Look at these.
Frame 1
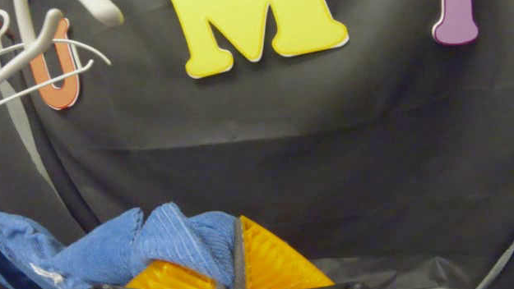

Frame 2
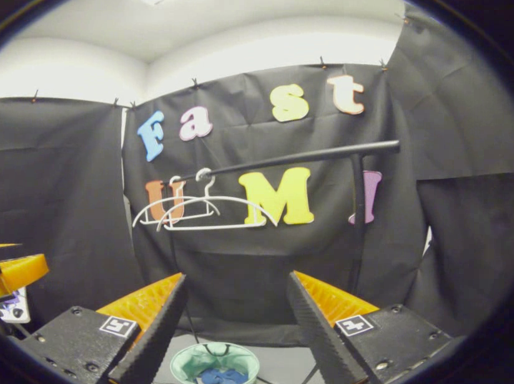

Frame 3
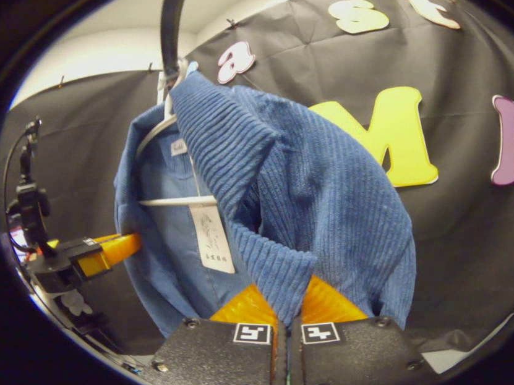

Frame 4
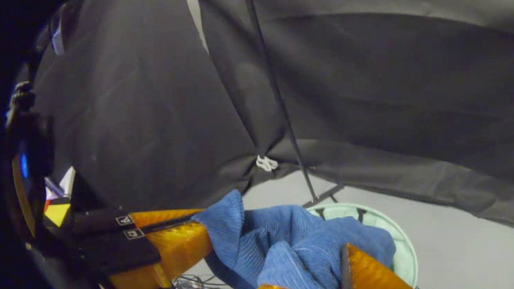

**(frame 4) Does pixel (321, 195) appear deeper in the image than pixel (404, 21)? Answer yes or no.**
yes

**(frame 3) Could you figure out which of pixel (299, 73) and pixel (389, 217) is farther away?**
pixel (299, 73)

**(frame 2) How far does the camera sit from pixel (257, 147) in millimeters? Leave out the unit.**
1002

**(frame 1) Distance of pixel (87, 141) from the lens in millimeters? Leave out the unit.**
722

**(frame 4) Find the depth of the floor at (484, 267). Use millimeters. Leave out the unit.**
351

